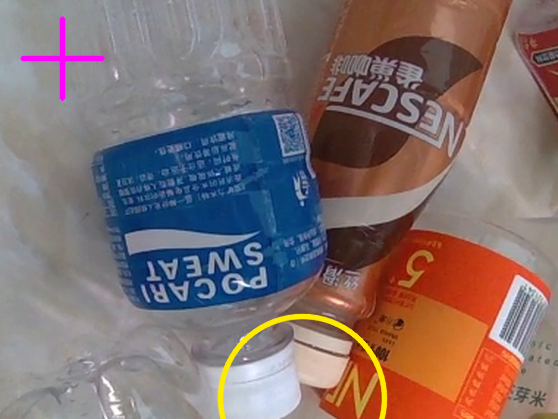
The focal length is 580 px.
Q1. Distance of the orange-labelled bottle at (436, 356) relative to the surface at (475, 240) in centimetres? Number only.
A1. 4.3

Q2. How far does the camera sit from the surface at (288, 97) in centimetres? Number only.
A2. 17.1

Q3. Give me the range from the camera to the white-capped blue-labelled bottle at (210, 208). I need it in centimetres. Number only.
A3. 14.7

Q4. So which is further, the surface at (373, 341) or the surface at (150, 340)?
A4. surface at (373, 341)

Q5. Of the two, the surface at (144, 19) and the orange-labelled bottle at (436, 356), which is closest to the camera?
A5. surface at (144, 19)

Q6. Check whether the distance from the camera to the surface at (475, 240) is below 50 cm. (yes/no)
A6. Yes.

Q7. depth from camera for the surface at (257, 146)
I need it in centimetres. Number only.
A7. 15.1

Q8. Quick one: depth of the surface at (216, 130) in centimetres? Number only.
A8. 14.6

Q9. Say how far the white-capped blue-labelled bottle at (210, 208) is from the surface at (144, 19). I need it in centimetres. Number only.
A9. 5.1

